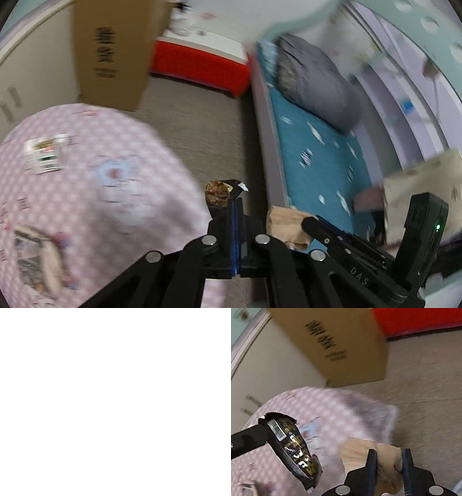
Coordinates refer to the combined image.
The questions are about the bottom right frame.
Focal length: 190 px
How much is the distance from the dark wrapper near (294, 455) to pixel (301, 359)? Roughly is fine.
116 cm.
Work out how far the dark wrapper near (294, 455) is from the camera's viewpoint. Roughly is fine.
17 cm.
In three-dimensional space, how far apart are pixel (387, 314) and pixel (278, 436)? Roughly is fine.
127 cm.
